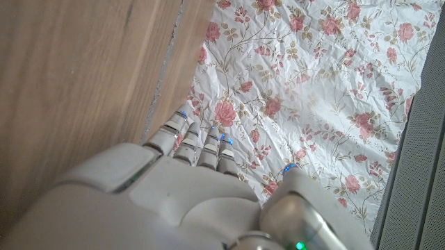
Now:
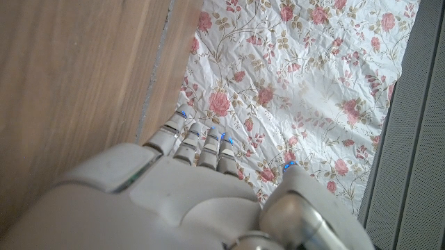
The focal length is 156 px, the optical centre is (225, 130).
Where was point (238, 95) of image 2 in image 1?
[244, 105]
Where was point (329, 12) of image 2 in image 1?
[342, 22]
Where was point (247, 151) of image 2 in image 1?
[252, 163]
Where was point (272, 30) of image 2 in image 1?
[281, 41]
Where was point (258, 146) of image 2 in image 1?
[264, 159]
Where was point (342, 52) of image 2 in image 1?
[355, 63]
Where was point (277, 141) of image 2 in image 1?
[283, 153]
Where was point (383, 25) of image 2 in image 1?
[400, 35]
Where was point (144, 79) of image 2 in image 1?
[148, 95]
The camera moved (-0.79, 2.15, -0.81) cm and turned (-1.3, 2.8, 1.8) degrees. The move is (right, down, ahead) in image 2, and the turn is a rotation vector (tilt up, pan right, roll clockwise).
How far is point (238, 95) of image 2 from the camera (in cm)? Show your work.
Match in image 1: (244, 105)
Lens distortion: small
With the camera's turn undone = (244, 105) rotated by (1.3, -2.8, -1.8) degrees = (236, 101)
Parallax in y = 101 - 95 = 6 px, too small to triangulate
Depth by eye ~ 56.7 cm
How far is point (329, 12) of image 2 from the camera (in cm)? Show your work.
Match in image 1: (342, 22)
Lens distortion: small, but non-square pixels can throw off triangulation
Depth by eye ~ 56.3 cm
